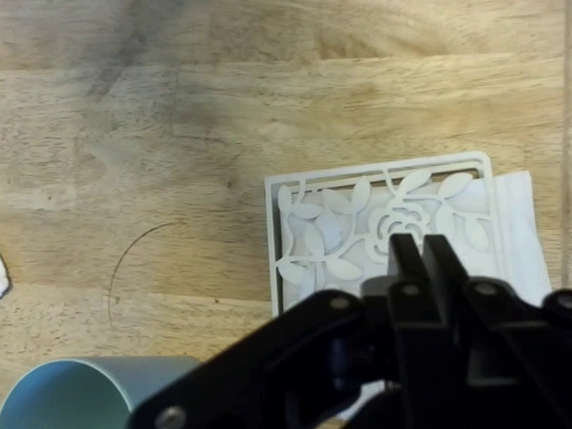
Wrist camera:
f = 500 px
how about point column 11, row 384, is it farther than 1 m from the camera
no
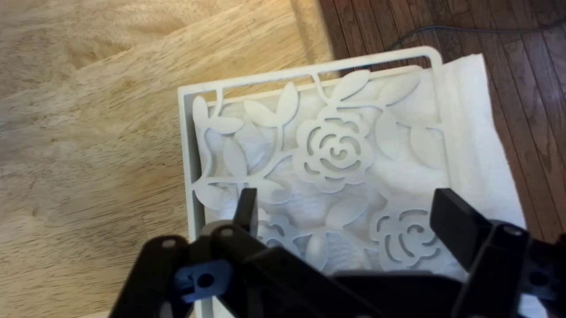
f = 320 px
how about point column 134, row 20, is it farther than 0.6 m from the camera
no
